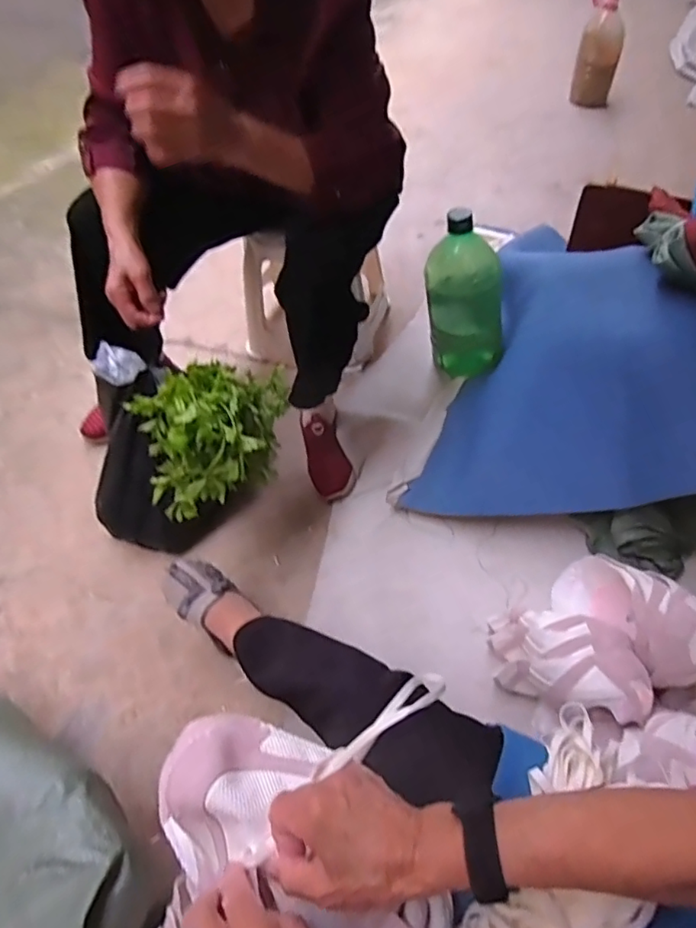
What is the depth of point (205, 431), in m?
0.768
